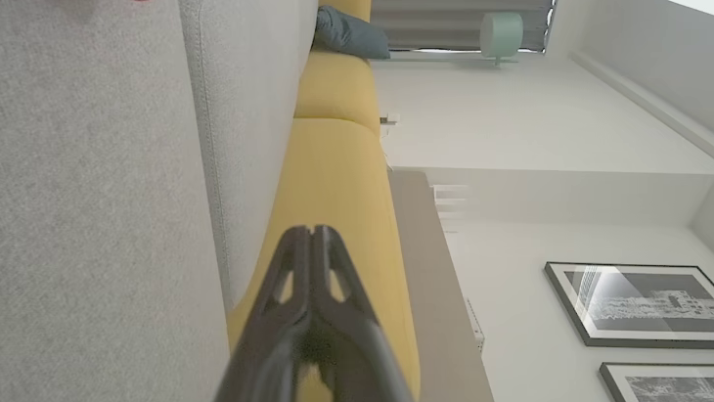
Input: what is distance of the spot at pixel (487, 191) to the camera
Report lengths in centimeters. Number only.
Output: 220.2
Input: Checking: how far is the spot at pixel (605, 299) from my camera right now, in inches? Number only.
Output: 72.0
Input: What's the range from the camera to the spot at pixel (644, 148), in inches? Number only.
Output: 96.1
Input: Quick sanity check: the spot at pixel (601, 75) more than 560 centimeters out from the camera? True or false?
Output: false
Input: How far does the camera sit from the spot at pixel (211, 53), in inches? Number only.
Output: 22.9
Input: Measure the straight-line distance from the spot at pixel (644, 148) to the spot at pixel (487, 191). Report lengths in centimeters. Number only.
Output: 87.2
